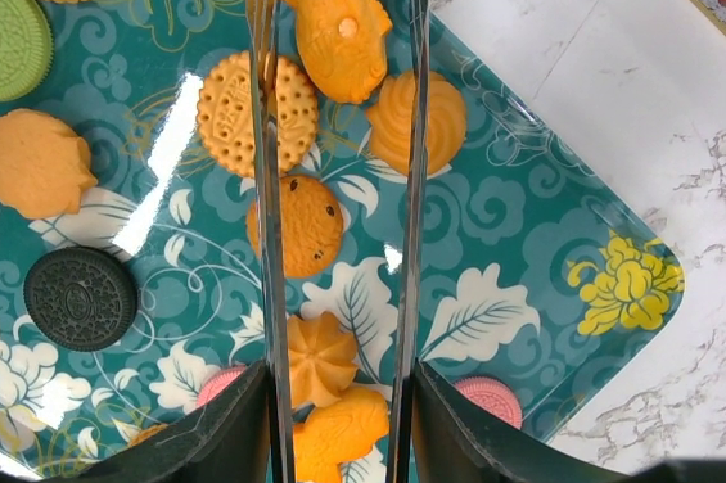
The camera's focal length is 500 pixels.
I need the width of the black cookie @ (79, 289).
4.5 centimeters
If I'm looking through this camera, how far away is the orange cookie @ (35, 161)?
19.2 centimeters
